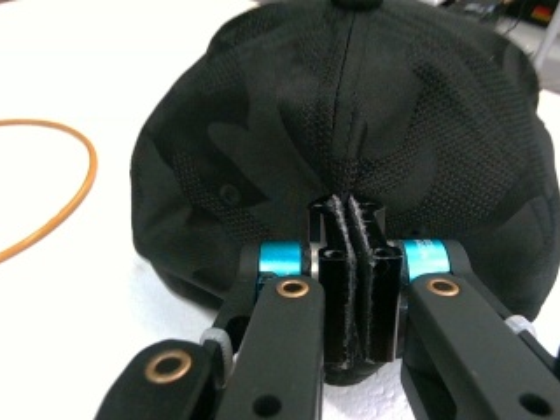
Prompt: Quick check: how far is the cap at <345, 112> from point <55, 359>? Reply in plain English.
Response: Just about 159 mm.

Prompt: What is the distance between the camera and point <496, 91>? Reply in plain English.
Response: I'd say 117 mm.

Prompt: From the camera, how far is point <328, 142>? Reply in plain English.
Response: Depth: 113 mm.

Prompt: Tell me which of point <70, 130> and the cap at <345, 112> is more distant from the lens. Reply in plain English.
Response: Point <70, 130>, I'd say.

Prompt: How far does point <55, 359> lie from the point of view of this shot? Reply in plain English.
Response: Close to 168 mm.

